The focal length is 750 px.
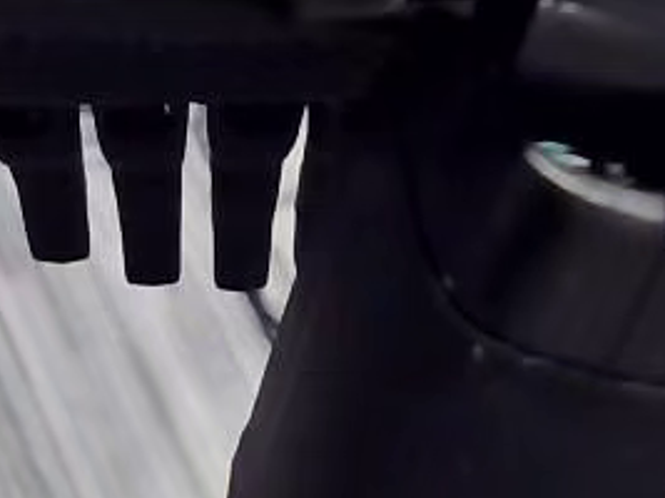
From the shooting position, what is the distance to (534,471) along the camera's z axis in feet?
0.197

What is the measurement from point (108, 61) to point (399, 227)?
0.028 metres

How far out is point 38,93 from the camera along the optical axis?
0.238ft

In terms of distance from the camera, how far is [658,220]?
0.166 feet

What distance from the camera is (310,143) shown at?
0.075m

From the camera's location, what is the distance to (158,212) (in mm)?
145

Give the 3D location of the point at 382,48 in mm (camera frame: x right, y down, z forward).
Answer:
(3, -14, 57)

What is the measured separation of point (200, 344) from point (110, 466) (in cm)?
14.4

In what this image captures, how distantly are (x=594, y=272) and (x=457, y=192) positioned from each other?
0.035 ft

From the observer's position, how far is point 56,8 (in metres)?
0.053

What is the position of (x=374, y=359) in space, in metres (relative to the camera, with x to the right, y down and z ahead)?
(0.003, 0.009, 0.060)

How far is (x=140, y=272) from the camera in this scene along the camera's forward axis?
17.0 cm

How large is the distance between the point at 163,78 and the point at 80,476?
58.7cm

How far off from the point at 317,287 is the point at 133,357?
62.7 cm

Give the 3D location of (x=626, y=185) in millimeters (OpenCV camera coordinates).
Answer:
(19, -4, 52)

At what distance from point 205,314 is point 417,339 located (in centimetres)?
66.6

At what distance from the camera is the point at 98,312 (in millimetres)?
661

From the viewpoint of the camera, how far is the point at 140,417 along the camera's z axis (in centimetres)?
63.4
